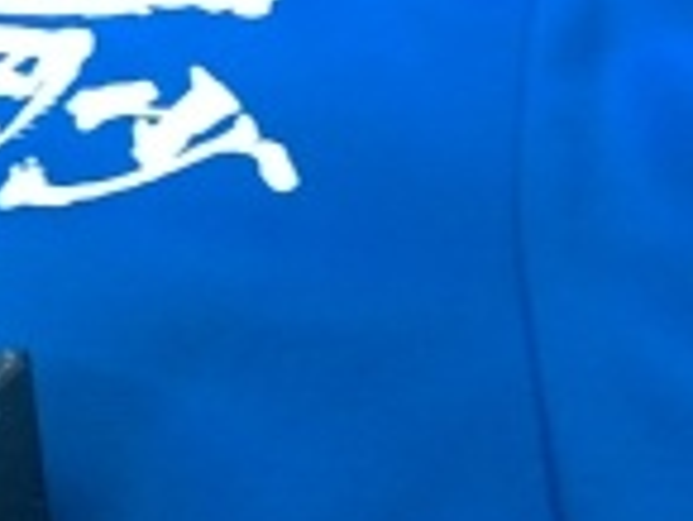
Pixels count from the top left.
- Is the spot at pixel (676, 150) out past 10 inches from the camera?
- no
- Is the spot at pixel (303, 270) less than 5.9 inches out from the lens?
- yes
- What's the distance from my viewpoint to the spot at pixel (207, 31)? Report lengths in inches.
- Somewhere near 4.5 inches.
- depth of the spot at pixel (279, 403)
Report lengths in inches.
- The spot at pixel (279, 403) sits about 3.6 inches away.
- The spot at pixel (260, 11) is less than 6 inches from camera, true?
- yes
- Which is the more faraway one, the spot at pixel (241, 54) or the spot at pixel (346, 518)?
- The spot at pixel (241, 54), it's more distant.
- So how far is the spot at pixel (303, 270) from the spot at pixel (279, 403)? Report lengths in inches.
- 0.5 inches or so.
